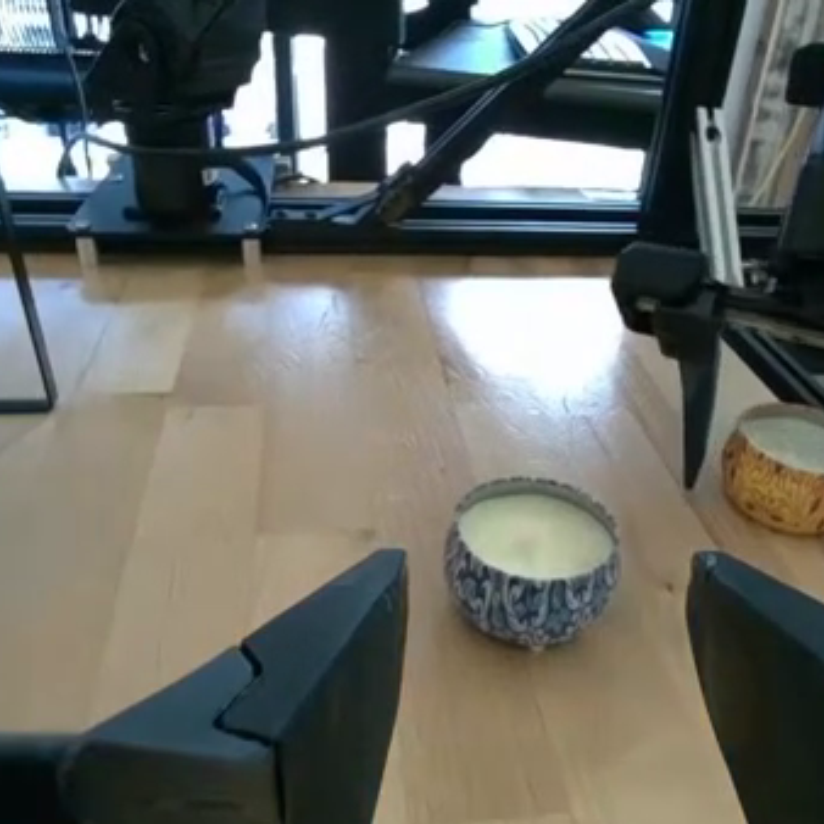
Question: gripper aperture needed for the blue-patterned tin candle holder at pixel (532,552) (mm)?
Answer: 59 mm

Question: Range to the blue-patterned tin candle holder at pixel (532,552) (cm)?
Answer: 27.6 cm

